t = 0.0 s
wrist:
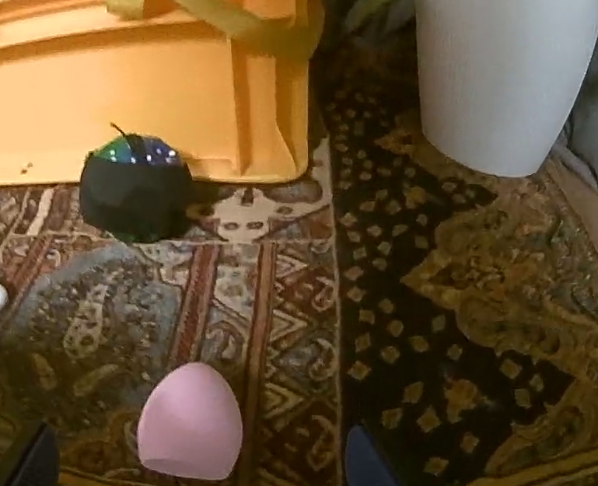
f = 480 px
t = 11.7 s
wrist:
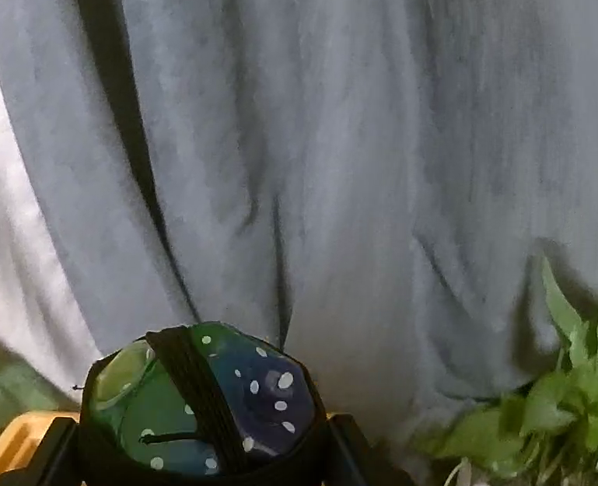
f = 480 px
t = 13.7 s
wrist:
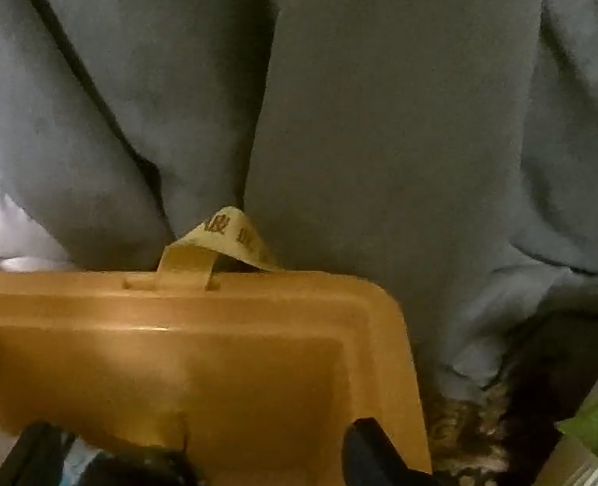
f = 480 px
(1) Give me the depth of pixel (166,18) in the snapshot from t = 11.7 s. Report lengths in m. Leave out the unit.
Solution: 0.302
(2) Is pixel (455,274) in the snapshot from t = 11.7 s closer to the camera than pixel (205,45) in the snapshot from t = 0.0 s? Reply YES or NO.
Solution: NO
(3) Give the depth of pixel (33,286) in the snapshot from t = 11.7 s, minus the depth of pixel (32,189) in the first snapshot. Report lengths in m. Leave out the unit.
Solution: 0.119
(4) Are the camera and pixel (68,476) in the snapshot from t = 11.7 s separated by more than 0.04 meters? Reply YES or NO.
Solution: YES
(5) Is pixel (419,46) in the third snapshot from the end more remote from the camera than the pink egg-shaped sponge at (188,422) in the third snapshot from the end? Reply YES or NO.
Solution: YES
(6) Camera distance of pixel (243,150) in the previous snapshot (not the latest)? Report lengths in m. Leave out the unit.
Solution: 0.363
